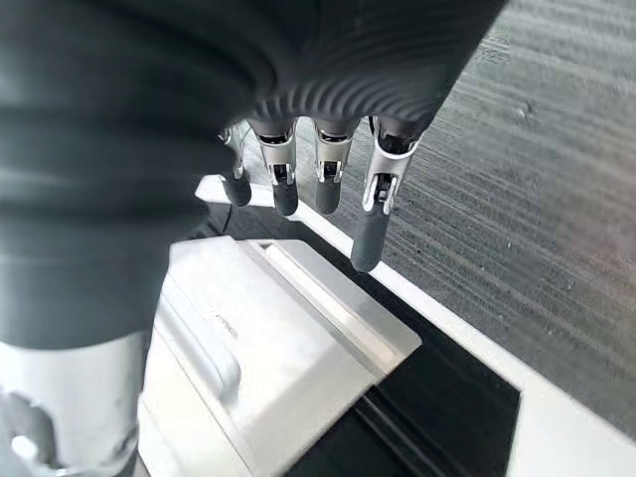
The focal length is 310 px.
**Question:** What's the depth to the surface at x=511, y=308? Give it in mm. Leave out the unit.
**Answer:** 586

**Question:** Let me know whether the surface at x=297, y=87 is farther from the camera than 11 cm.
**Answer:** Nope

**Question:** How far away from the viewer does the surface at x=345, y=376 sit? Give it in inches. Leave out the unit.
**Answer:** 13.9

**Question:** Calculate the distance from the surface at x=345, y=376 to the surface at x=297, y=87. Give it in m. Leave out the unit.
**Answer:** 0.338

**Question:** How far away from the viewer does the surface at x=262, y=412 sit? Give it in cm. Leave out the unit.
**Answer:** 28.6

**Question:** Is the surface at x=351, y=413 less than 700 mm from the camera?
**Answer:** Yep

